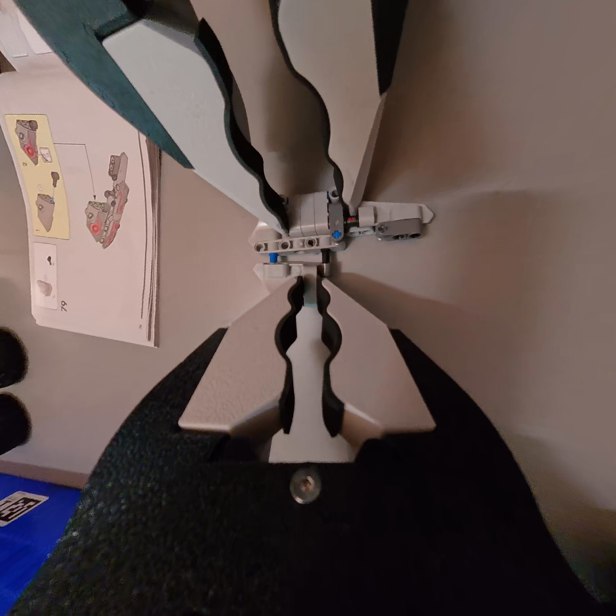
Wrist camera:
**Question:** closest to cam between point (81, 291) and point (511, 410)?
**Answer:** Point (511, 410), I think.

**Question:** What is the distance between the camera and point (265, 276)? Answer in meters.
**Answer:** The depth is 0.16 m.

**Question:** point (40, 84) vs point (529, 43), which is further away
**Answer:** Point (40, 84) is the farther one.

